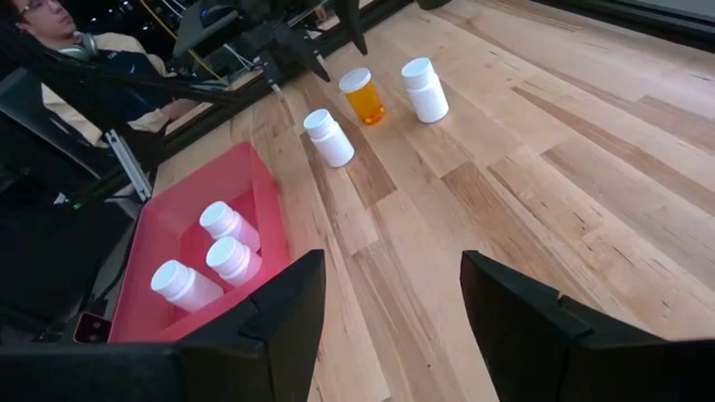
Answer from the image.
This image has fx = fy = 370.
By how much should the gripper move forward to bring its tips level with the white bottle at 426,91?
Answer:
34.8cm
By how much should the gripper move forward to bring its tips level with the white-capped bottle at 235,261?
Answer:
21.7cm
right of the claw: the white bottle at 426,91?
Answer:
yes
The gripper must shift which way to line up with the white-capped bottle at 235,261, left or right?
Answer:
left
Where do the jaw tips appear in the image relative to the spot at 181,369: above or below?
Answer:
above
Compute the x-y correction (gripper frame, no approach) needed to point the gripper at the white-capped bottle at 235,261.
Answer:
13.5cm to the left; 12.6cm down
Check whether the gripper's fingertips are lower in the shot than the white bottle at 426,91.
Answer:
yes
